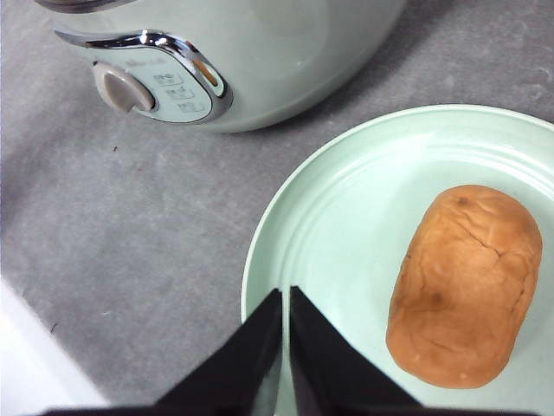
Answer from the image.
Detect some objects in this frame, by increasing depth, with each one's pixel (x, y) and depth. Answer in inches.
brown bread roll: [466, 282]; 6.1 in
light green plate: [339, 229]; 9.4 in

